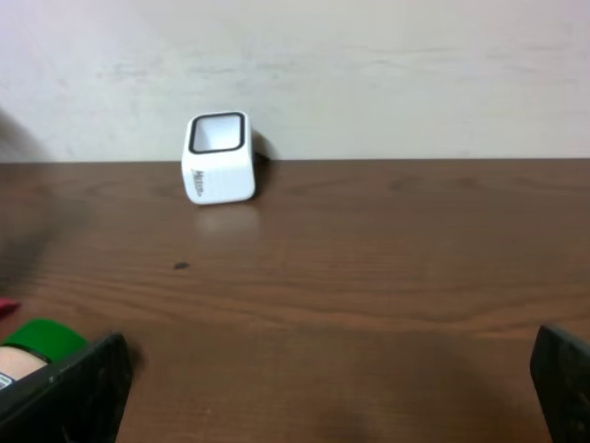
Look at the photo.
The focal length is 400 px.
From the surface at 521,147 to the surface at 330,324 it is 0.417 m.
The surface at 521,147 is at a depth of 0.548 m.
The surface at 509,131 sits 0.541 m from the camera.
